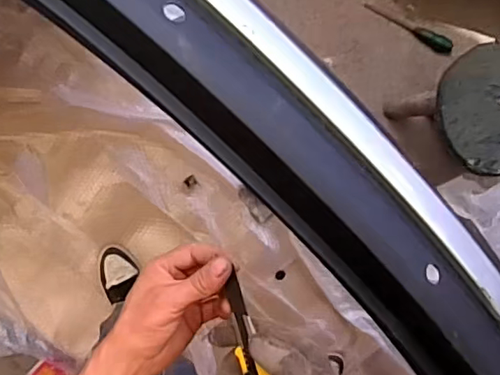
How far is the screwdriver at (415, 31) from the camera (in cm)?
136.0
